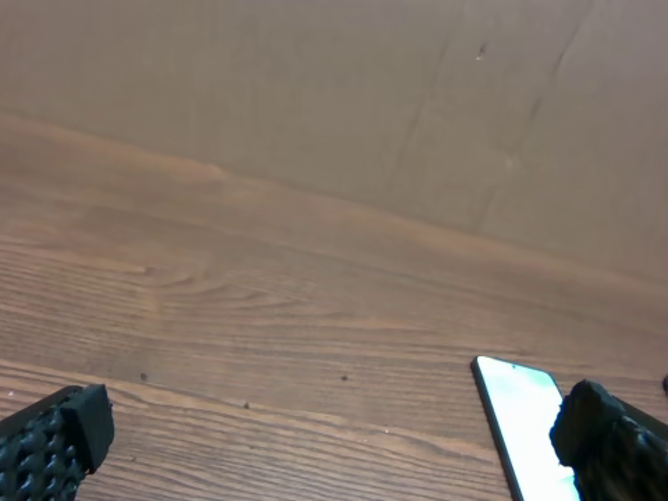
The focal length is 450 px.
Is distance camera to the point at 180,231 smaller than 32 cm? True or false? false
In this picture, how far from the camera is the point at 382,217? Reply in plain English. It's 60.8 cm away.
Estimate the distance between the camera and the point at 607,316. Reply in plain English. Approximately 56.6 cm.
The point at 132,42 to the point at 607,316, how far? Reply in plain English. I'd say 66.3 cm.
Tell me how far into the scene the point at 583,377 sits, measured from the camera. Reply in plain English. Close to 43.8 cm.
